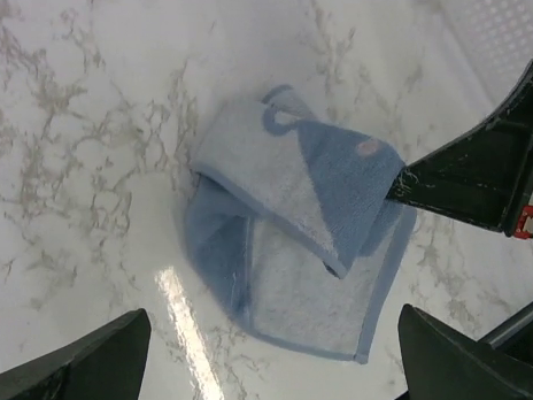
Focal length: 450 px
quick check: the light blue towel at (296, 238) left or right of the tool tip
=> Right
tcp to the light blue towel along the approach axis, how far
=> 119 mm
